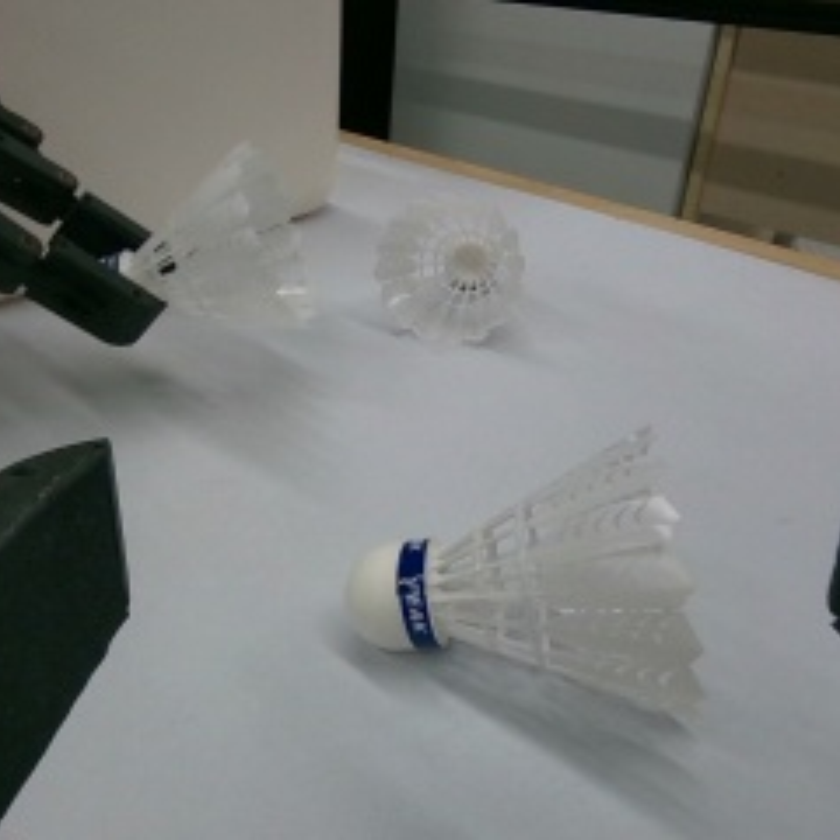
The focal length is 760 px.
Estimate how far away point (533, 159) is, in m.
1.601
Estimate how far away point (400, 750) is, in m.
0.165
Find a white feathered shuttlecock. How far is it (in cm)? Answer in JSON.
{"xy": [215, 264], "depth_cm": 26.1}
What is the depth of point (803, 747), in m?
0.168
